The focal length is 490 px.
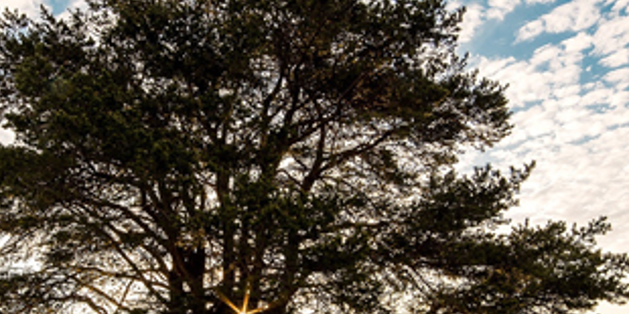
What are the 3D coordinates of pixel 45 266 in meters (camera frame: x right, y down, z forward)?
(-6.61, 2.66, 10.90)

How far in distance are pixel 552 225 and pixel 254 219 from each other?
23.9ft

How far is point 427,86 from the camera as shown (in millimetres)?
11523

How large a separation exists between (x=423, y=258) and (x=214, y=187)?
5.30 metres

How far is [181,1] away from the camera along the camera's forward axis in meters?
12.9

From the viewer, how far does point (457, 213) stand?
11485mm

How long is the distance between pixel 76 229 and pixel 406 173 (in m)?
8.73

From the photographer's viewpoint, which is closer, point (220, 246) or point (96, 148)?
point (96, 148)

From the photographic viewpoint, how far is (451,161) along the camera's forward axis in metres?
14.5

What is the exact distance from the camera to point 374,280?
10.3 m

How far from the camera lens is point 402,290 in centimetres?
1202

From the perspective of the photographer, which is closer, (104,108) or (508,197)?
(104,108)

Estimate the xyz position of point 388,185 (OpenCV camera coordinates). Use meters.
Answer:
(1.99, 0.84, 14.26)

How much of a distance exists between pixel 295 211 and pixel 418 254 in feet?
13.5

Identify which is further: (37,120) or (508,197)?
(508,197)

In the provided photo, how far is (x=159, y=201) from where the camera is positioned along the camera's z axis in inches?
458

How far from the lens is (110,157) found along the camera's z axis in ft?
32.4

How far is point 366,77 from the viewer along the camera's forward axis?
1260 centimetres

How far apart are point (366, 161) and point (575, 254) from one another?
18.0 ft

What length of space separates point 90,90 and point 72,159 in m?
1.51

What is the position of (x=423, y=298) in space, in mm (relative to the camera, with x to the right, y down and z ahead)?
(2539, 3442, 11987)
